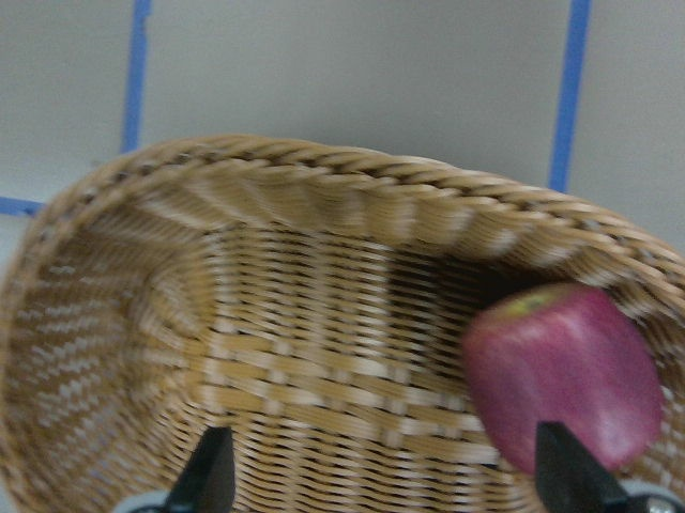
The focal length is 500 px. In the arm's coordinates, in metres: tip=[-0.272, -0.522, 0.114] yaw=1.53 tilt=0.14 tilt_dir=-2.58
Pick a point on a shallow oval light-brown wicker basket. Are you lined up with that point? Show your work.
Shallow oval light-brown wicker basket: at (282, 291)
Spot straight below the gripper: (383, 368)
Gap right in the image ≈ -0.052 m
Gap up in the image ≈ 0.041 m
Image right, in the arm's axes = (cos(yaw), sin(yaw)) = (cos(1.53), sin(1.53)) = (0.041, 0.999)
Image up, in the arm's axes = (-sin(yaw), cos(yaw)) = (-0.999, 0.041)
Move = gap right × image right + gap up × image up = -0.052 × (0.041, 0.999) + 0.041 × (-0.999, 0.041) = (-0.043, -0.050) m
New position = tip + move = (-0.272, -0.522) + (-0.043, -0.050) = (-0.315, -0.572) m
Length of the move = √((-0.043)² + (-0.050)²) = 0.066 m
Lined up (within 0.02 m)? 0.066 ≥ 0.02, so no
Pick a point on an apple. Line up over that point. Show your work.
Apple: at (552, 353)
Spot straight below the gripper: (383, 368)
Gap right in the image ≈ 0.065 m
Gap up in the image ≈ 0.020 m
Image right, in the arm's axes = (cos(yaw), sin(yaw)) = (cos(1.53), sin(1.53)) = (0.041, 0.999)
Image up, in the arm's axes = (-sin(yaw), cos(yaw)) = (-0.999, 0.041)
Move = gap right × image right + gap up × image up = 0.065 × (0.041, 0.999) + 0.020 × (-0.999, 0.041) = (-0.017, 0.066) m
New position = tip + move = (-0.272, -0.522) + (-0.017, 0.066) = (-0.289, -0.456) m
Length of the move = √((-0.017)² + 0.066²) = 0.068 m
Lined up already (within 0.02 m)? 0.068 ≥ 0.02, so no
